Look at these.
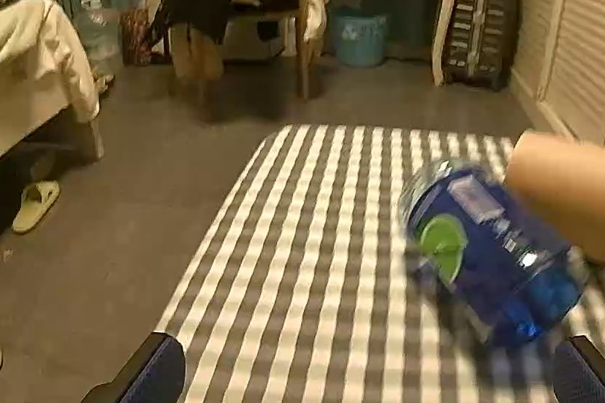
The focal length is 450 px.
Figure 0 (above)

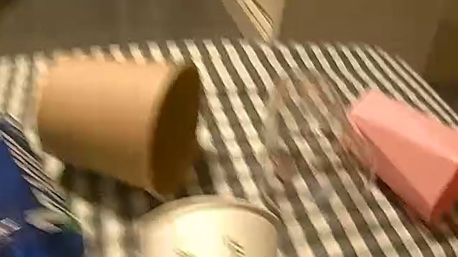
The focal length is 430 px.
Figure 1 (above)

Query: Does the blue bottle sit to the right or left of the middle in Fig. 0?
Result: Right.
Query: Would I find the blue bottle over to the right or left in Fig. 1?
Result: Left.
